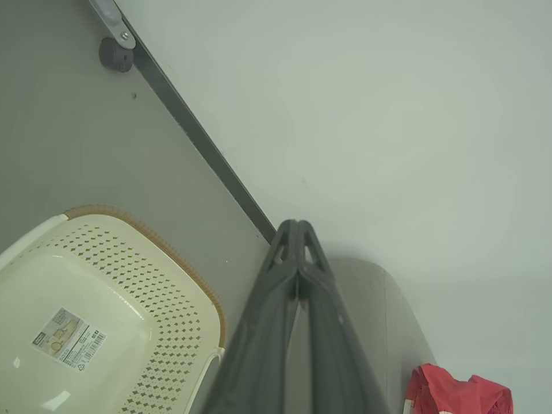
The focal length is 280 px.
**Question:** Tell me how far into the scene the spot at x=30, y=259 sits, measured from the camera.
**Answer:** 38.8 centimetres.

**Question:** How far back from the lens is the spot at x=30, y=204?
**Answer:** 40.5 centimetres.

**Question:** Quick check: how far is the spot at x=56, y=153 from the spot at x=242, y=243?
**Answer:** 44.8 centimetres.

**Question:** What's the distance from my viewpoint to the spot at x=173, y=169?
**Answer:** 63.9 centimetres.

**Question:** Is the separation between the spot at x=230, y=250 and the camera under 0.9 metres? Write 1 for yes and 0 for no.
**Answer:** 1

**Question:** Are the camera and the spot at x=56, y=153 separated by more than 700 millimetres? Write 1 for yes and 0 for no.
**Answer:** 0

